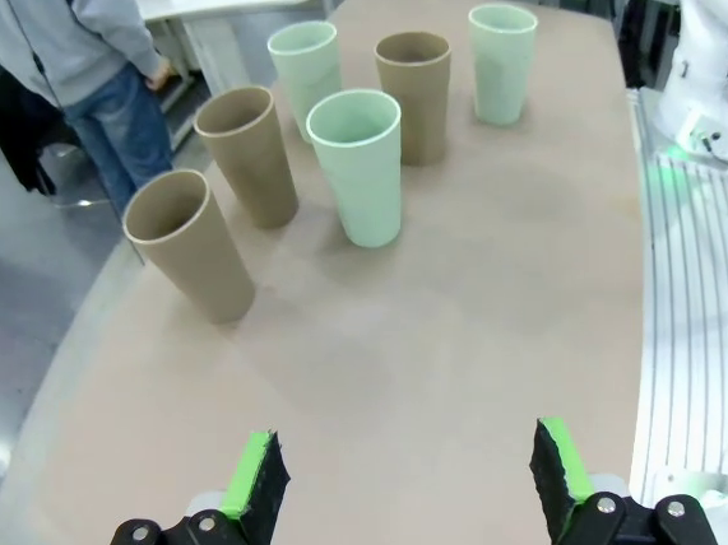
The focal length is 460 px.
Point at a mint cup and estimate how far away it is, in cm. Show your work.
Pixel: (355, 127)
Edges: (323, 168), (399, 168)
Apparent size = 399 - 323 = 76 px
Physical size: about 7.4 cm
Depth = focal length * physical size / apparent size = 460 * 7.4 / 76 = 44.8 cm
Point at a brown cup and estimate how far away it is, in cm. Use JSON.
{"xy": [250, 163], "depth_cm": 46.2}
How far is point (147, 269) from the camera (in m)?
0.558
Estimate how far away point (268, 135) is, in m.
0.451
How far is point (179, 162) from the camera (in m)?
2.090
